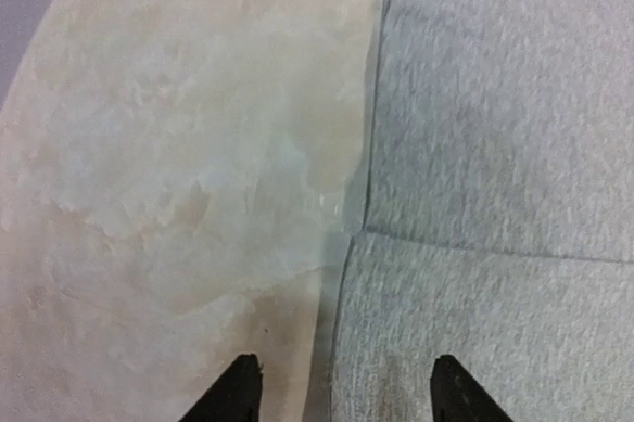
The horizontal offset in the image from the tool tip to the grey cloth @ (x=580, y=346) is twelve centimetres right.
